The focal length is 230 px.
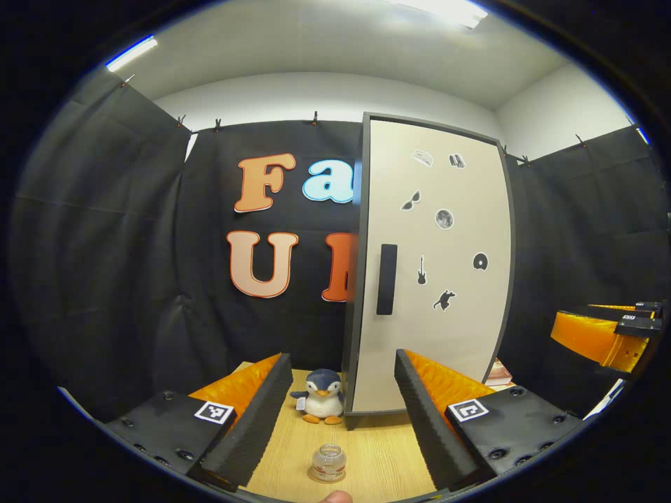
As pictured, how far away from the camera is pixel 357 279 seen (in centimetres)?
43.3

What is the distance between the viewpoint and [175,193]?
2.707 feet

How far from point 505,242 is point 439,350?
0.323 metres

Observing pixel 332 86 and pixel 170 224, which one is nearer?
pixel 170 224

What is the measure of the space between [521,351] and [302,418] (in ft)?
3.627

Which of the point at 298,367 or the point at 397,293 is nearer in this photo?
the point at 397,293

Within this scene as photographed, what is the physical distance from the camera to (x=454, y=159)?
42.5cm

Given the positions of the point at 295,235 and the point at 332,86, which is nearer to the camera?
the point at 295,235

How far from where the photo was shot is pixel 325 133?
1.018 m

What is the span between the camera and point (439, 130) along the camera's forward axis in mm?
433

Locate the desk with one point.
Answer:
[377, 453]

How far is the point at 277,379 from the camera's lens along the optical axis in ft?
0.367

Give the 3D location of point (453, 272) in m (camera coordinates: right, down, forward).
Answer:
(0.240, 0.049, 0.416)

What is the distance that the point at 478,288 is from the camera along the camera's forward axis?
1.358 feet

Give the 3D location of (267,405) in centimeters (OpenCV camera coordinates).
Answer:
(-3.7, 9.0, 8.6)

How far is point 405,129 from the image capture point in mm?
436

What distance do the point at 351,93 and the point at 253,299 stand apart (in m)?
1.413

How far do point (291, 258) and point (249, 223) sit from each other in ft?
0.871
